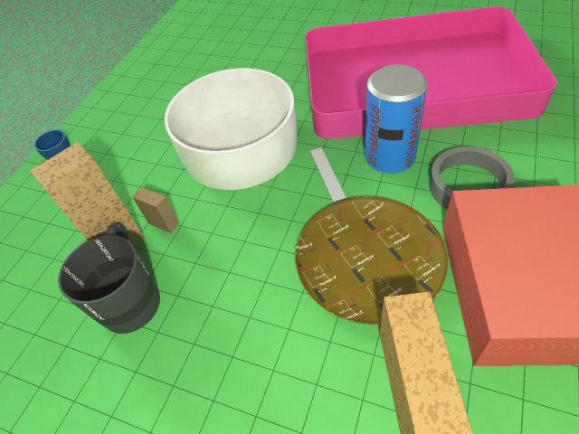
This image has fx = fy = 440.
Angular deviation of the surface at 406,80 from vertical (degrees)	90
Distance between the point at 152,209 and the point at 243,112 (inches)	9.2
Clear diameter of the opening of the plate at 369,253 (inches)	6.4
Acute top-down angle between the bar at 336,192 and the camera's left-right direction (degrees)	74
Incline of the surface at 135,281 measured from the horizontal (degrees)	89
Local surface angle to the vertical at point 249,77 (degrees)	0
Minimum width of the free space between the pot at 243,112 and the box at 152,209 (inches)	2.5
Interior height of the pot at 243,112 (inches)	2.6
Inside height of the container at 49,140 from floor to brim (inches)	0.7
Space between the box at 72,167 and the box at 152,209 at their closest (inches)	0.6
